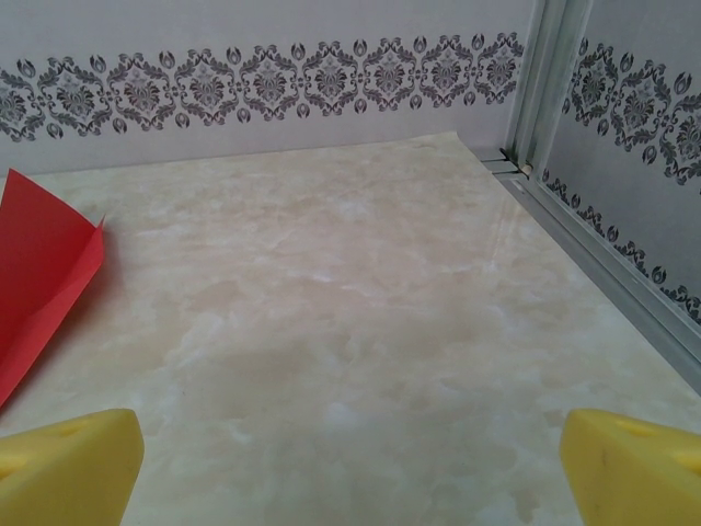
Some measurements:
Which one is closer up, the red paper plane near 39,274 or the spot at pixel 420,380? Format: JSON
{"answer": "spot at pixel 420,380"}

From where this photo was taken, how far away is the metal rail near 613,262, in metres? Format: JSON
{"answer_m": 0.328}

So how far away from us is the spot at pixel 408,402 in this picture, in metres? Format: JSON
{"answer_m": 0.221}

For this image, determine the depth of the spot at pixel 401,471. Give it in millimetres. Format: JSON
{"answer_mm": 193}

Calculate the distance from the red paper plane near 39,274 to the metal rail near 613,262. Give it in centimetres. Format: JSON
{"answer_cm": 40.5}

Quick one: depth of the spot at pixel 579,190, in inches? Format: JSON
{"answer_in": 15.4}

